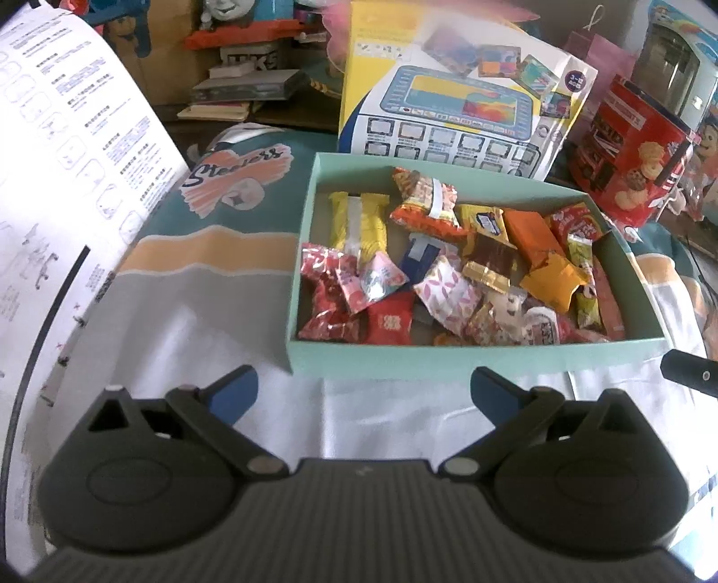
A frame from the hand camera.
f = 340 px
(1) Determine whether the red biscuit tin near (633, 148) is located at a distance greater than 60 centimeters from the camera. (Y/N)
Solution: N
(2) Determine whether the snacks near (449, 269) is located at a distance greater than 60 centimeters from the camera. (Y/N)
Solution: N
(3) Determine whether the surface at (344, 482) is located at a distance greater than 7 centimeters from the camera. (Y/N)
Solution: N
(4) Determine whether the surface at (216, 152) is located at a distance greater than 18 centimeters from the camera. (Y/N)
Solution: Y
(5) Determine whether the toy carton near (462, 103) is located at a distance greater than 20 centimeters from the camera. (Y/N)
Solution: Y
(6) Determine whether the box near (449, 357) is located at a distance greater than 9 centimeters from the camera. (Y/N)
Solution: Y
